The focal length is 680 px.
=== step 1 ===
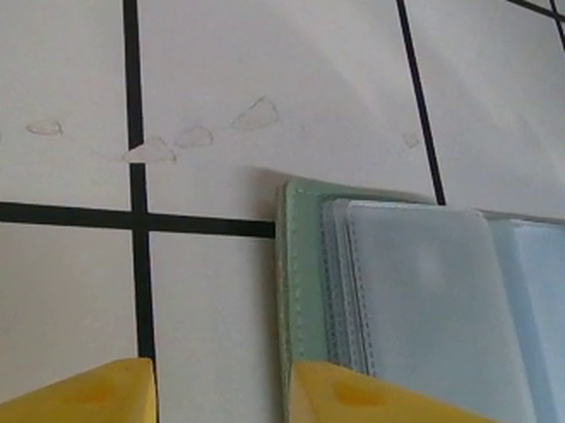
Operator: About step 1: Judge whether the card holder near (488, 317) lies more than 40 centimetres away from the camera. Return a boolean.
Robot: False
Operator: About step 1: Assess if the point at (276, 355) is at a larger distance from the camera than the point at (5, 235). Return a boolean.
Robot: True
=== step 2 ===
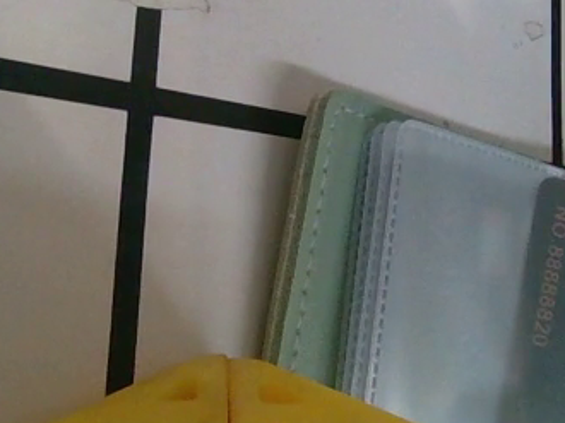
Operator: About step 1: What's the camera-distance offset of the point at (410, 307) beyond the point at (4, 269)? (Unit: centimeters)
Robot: 4.3 centimetres.
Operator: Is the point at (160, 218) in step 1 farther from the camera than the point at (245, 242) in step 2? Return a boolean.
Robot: True
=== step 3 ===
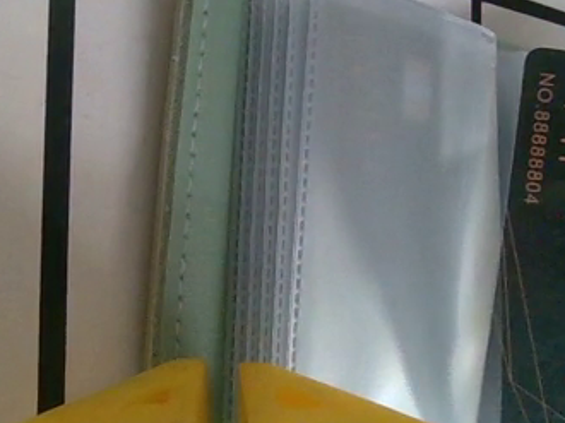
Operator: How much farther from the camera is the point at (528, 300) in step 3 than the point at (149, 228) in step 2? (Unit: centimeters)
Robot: 5.1 centimetres.
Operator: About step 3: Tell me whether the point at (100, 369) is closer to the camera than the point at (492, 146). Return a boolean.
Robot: True
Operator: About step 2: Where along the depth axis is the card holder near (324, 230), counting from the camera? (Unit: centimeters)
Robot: 10.3 centimetres.
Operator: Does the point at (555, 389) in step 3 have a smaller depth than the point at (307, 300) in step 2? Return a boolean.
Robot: False
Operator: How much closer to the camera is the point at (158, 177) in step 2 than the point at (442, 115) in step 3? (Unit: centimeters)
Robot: 2.9 centimetres.
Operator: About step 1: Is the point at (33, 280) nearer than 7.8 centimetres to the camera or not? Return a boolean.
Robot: False
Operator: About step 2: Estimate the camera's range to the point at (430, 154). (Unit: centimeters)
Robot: 10.8 centimetres.
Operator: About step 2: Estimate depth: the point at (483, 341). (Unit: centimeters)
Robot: 11.3 centimetres.
